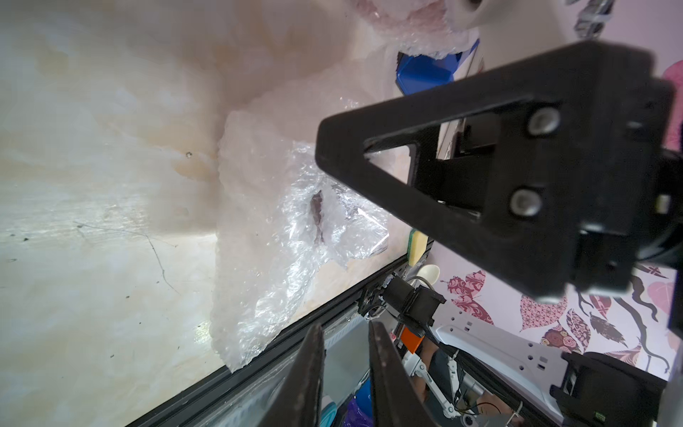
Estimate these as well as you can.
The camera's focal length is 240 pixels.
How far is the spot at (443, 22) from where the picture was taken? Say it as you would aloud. seven inches
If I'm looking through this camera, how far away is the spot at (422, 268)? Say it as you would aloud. twenty-nine inches
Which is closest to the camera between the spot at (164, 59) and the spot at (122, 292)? the spot at (164, 59)
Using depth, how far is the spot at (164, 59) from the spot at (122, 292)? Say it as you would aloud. six inches
